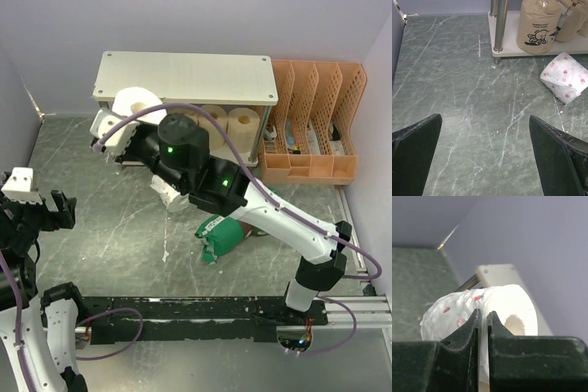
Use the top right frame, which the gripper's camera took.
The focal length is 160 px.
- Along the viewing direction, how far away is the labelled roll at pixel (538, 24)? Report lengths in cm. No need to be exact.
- Approx. 40 centimetres
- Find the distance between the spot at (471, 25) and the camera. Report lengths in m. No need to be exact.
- Approx. 0.63 metres
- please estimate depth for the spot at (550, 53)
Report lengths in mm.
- Approx. 510 millimetres
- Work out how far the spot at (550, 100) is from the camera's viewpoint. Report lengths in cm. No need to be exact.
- Approx. 50 centimetres
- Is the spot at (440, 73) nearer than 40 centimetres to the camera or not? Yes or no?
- No
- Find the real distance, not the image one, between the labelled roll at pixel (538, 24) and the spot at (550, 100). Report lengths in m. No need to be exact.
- Approx. 0.23 metres
